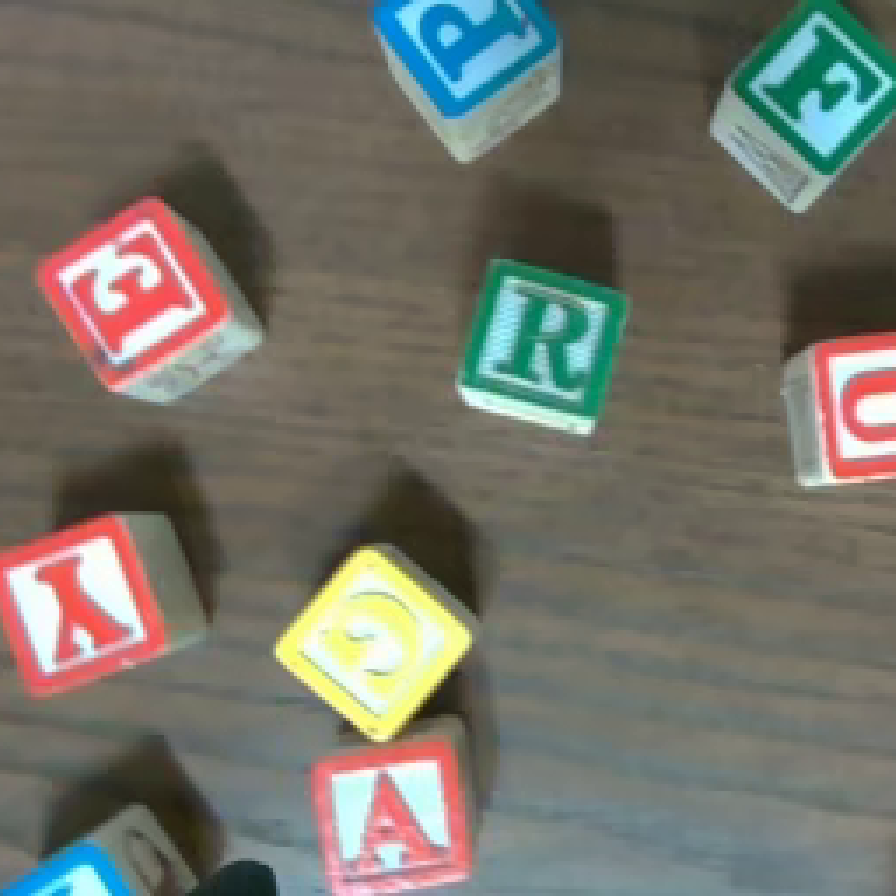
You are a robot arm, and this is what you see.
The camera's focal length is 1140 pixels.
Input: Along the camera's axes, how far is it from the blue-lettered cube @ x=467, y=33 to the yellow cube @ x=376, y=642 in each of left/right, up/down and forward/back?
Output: 19mm left, 126mm down, 0mm back
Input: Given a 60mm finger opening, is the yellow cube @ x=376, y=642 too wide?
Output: no
